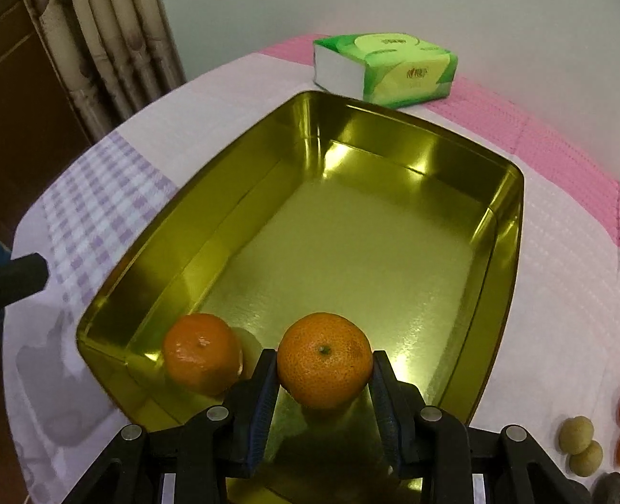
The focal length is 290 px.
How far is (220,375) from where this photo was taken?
124 mm

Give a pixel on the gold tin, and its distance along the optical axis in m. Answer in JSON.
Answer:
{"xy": [507, 254], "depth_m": 0.136}

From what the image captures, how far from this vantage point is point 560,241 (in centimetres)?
18.0

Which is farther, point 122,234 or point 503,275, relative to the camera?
point 122,234

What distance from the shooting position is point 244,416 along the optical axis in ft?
0.25

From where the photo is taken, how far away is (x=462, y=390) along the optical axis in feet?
0.35

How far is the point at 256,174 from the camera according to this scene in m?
0.21

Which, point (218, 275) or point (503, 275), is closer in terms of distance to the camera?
point (503, 275)

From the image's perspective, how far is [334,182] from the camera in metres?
0.21

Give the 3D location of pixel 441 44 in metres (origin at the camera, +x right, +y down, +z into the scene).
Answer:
(0.186, -0.314, 0.325)

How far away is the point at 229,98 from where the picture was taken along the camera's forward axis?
12.24 inches

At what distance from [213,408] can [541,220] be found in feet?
0.86

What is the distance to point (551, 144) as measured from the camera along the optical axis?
0.827 ft

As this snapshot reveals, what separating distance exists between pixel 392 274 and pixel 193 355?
120 millimetres

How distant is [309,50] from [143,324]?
1.450 feet

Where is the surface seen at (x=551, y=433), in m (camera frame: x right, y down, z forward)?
(0.148, 0.106, 0.108)

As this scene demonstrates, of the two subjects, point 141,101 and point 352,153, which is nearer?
point 352,153

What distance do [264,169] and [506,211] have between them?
0.17 m
